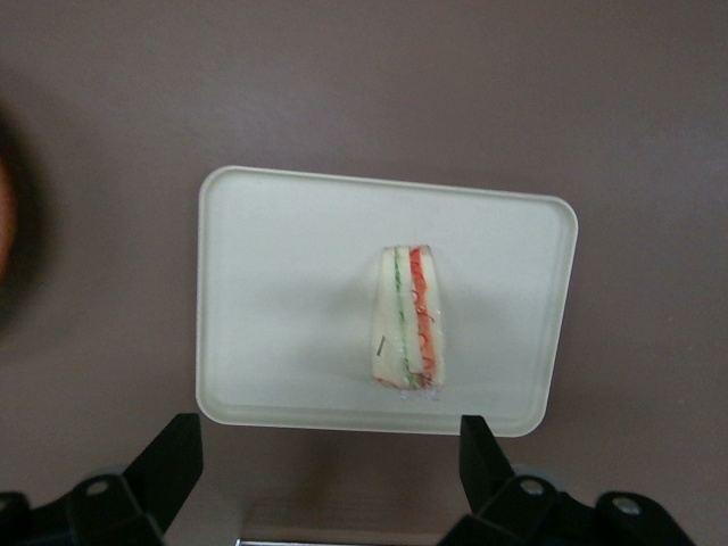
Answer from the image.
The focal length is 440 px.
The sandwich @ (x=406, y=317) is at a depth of 40.0 cm.
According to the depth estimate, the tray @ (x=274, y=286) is 44.8 cm from the camera.
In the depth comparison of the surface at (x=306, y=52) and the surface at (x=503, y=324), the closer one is the surface at (x=306, y=52).
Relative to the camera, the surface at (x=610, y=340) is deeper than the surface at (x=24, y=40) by 9.6 cm.
